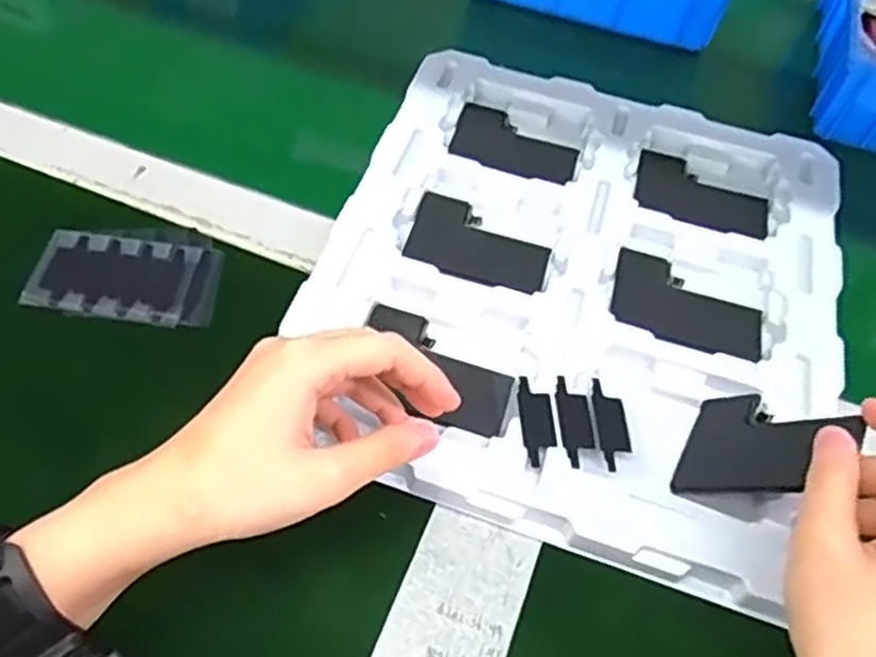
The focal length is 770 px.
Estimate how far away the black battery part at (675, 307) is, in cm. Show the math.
Endpoints: (615, 279), (761, 342)
Real size ≈ 8.6 cm
Size in the image = √((761 − 615)² + (342 − 279)²) = 159 px
Distance = focal length × real size / size in the image = 770 × 8.6 / 159 = 41.6 cm
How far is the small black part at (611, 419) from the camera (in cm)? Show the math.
Endpoints: (596, 379), (615, 471)
Real size ≈ 4.5 cm
Size in the image = √((615 − 596)² + (471 − 379)²) = 94 px
Distance = focal length × real size / size in the image = 770 × 4.5 / 94 = 36.9 cm
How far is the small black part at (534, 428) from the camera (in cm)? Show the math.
Endpoints: (524, 377), (538, 468)
Real size ≈ 4.4 cm
Size in the image = √((538 − 524)² + (468 − 377)²) = 92 px
Distance = focal length × real size / size in the image = 770 × 4.4 / 92 = 36.8 cm
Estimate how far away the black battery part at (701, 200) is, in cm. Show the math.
Endpoints: (637, 175), (768, 219)
Real size ≈ 8.5 cm
Size in the image = √((768 − 637)² + (219 − 175)²) = 138 px
Distance = focal length × real size / size in the image = 770 × 8.5 / 138 = 47.4 cm
